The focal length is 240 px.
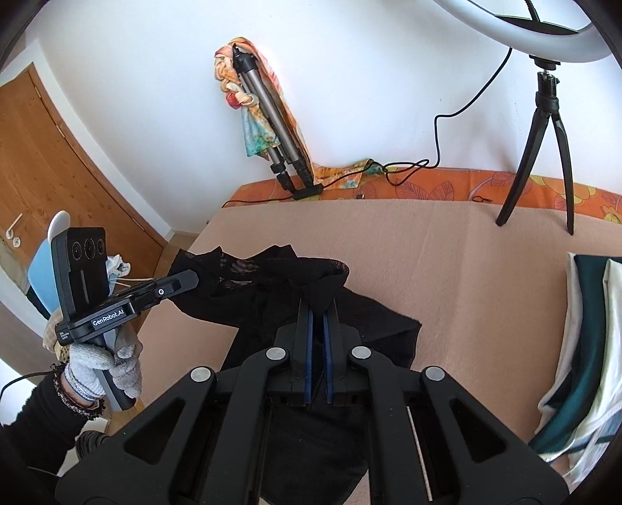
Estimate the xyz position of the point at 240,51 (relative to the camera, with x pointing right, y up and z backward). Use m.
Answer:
(-0.120, 0.321, -0.288)

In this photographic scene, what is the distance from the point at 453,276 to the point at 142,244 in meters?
1.764

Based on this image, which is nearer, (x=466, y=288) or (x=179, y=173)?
(x=466, y=288)

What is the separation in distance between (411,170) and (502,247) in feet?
0.704

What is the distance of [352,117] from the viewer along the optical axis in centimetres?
36.6

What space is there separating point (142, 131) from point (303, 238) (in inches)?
31.63

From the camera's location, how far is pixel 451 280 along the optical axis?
0.777 feet

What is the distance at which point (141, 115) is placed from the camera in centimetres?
58.2

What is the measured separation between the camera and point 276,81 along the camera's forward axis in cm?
34.7

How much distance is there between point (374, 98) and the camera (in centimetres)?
31.8

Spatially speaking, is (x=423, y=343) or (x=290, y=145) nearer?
(x=423, y=343)

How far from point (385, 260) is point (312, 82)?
30.9 cm

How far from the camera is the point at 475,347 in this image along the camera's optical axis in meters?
0.180

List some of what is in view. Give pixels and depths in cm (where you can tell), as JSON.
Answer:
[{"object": "blanket", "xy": [447, 264], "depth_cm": 25.0}, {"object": "small tripod", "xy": [534, 140]}, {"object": "black garment", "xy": [373, 326]}]

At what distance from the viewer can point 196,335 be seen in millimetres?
354

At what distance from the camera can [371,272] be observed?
0.293 meters

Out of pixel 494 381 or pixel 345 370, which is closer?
pixel 345 370

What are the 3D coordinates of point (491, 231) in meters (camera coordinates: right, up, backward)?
(0.228, 0.018, -0.246)
